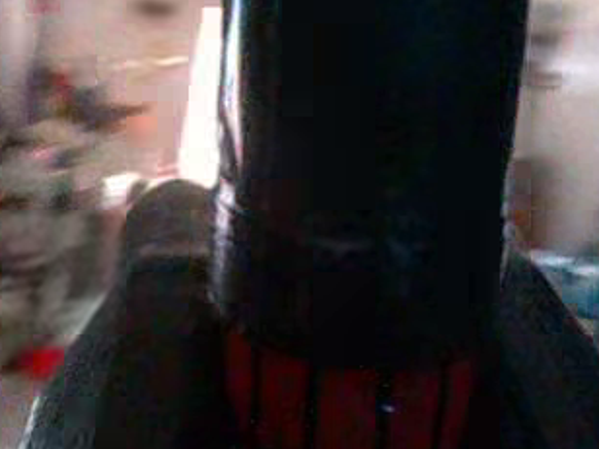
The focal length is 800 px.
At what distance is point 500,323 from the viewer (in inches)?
2.53

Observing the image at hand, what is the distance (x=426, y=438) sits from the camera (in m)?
0.060

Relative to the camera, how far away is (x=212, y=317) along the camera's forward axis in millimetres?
62

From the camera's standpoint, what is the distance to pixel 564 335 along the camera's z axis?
0.214 ft

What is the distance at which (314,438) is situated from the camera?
58 millimetres

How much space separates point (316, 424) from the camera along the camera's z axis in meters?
0.058

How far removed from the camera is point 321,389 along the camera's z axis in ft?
0.188
